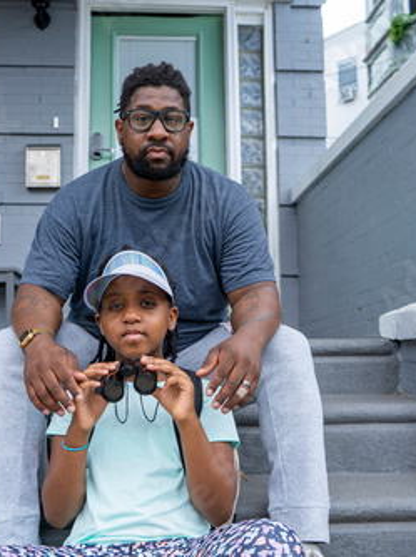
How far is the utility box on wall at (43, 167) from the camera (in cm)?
421.1
